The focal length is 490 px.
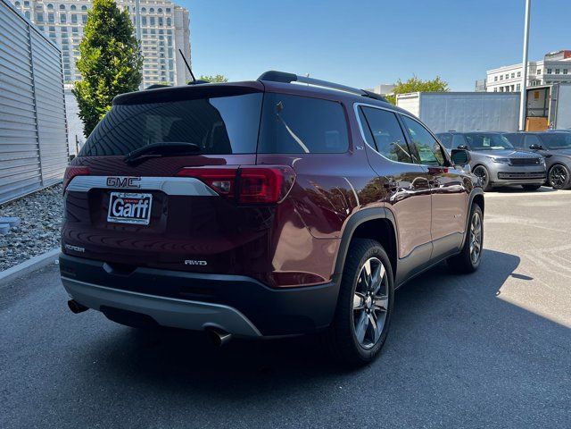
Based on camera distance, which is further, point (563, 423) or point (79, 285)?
point (79, 285)

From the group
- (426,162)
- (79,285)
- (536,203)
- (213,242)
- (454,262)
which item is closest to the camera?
(213,242)

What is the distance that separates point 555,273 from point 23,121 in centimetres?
1143

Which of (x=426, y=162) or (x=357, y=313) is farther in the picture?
(x=426, y=162)

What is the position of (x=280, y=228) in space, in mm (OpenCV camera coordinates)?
(-25, 71, 2486)

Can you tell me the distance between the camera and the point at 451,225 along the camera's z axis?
4773 millimetres

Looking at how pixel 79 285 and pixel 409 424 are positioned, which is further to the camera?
pixel 79 285

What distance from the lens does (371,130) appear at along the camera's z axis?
142 inches

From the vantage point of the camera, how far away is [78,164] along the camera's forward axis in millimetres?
3092

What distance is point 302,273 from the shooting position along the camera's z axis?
8.58 feet

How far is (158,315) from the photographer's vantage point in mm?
2637

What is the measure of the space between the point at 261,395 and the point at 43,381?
1.40 meters

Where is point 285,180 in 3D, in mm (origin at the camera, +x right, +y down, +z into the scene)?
(2, -178, 2521)

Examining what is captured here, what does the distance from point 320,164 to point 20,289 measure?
393 cm

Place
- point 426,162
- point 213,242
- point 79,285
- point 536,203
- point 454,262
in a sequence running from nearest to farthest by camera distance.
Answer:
point 213,242
point 79,285
point 426,162
point 454,262
point 536,203

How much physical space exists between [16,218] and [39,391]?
599 centimetres

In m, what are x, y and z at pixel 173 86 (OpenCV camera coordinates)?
(-0.69, -0.79, 3.00)

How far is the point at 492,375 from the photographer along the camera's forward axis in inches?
120

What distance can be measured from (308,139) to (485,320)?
2.34 metres

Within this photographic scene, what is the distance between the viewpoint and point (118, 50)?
18.2 m

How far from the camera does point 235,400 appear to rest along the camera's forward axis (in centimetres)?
278

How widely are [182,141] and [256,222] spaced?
0.66 m

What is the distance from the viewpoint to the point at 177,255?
256 cm
